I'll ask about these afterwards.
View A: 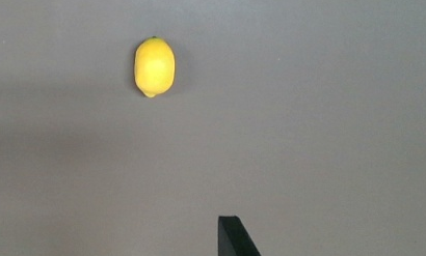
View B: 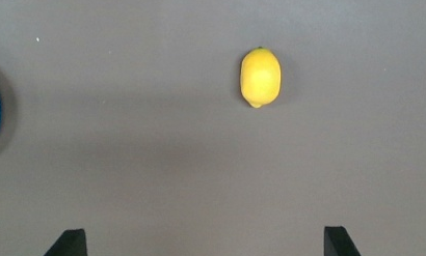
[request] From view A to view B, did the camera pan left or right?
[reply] Left.
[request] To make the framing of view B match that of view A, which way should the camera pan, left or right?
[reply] Right.
